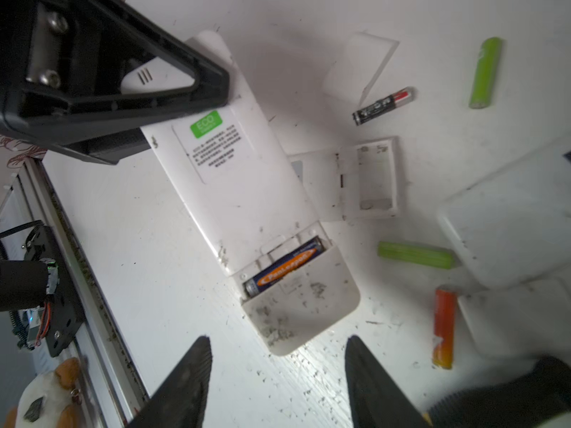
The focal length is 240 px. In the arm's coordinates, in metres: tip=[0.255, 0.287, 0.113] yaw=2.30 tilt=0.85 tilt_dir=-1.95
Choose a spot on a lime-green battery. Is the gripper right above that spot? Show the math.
Lime-green battery: at (490, 52)
Spot straight below the gripper: (299, 334)
Gap right in the image ≈ 0.116 m
Gap up in the image ≈ 0.159 m
Image right, in the arm's axes = (cos(yaw), sin(yaw)) = (cos(2.30), sin(2.30)) = (-0.666, 0.746)
Image up, in the arm's axes = (-sin(yaw), cos(yaw)) = (-0.746, -0.666)
Move = gap right × image right + gap up × image up = 0.116 × (-0.666, 0.746) + 0.159 × (-0.746, -0.666) = (-0.196, -0.019) m
Target = tip + move = (0.255, 0.287) + (-0.196, -0.019) = (0.059, 0.268) m
Length of the move = √((-0.196)² + (-0.019)²) = 0.197 m
Lined up (within 0.02 m)? 0.197 ≥ 0.02, so no
